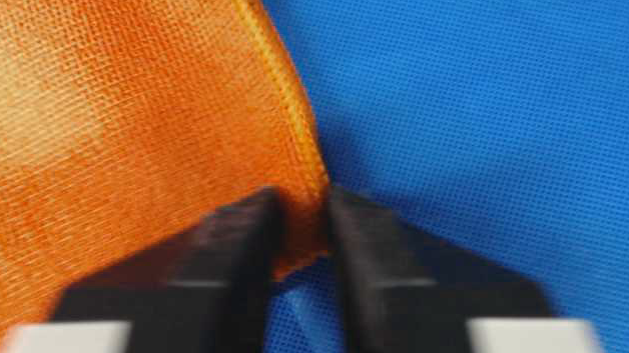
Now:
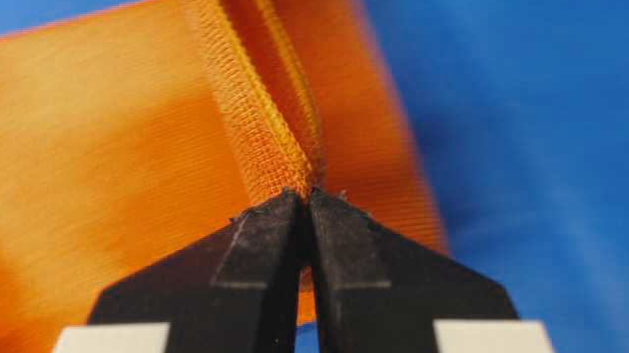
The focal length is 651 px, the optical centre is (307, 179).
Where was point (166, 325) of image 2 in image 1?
on the gripper
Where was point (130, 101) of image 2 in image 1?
out of view
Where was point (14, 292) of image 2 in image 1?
out of view
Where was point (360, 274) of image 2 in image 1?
on the gripper
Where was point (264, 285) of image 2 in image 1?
on the gripper
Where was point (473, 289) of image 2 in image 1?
on the gripper
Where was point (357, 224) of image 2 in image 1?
on the gripper
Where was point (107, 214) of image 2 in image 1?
out of view
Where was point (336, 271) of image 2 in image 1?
on the gripper
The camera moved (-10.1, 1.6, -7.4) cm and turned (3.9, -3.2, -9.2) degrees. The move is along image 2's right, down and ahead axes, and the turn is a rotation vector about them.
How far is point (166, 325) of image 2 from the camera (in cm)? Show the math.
Match in image 1: it moves with the camera, so can't triangulate
Estimated depth ≈ 7.8 cm
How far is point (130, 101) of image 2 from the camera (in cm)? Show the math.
Match in image 1: out of view, so can't triangulate
Estimated depth ≈ 25.4 cm
